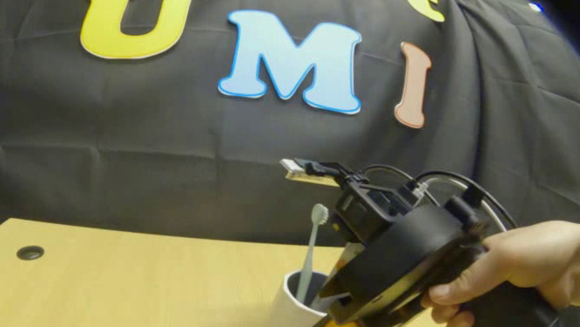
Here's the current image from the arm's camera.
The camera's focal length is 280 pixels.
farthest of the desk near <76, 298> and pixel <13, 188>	pixel <13, 188>
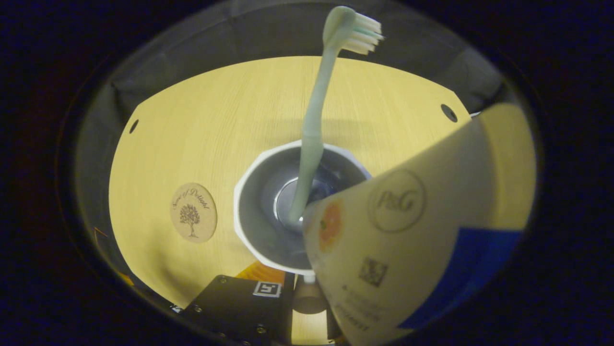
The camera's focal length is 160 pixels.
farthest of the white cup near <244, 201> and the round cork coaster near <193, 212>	the round cork coaster
